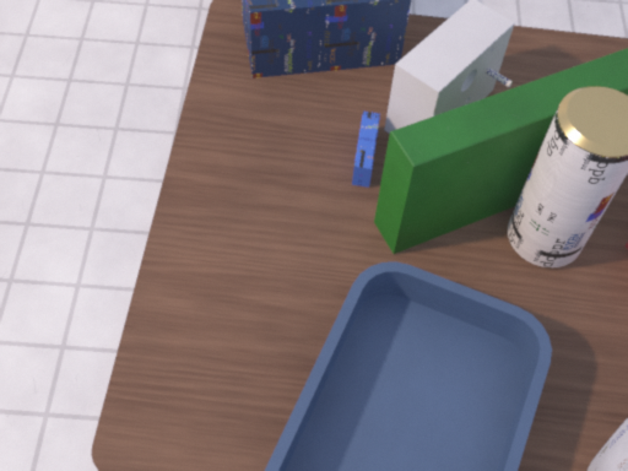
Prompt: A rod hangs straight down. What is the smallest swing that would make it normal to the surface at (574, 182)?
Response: 90°

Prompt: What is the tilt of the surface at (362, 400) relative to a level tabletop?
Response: 0°

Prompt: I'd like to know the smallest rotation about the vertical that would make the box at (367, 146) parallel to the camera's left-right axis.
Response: 81°

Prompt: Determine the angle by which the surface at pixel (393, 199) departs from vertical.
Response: 0°

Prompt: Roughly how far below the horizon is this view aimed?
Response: 58°

